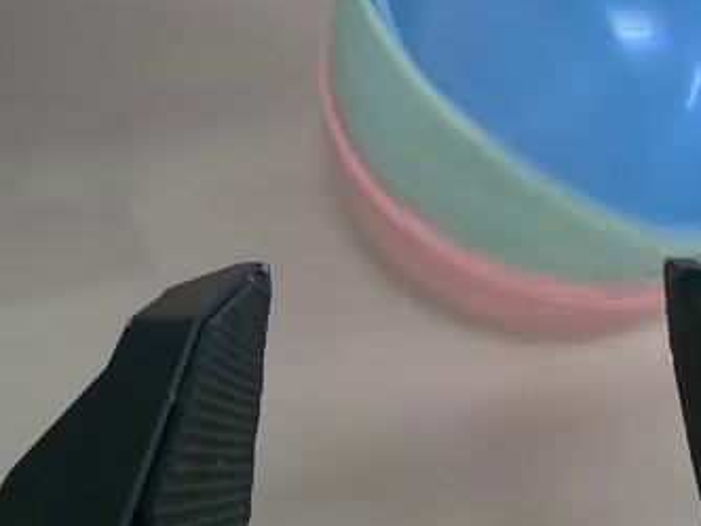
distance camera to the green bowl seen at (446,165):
19 cm.
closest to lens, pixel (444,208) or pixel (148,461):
Pixel (148,461).
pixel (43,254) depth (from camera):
24 cm.
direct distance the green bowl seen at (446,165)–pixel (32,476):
14 cm.
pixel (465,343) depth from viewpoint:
24 cm.
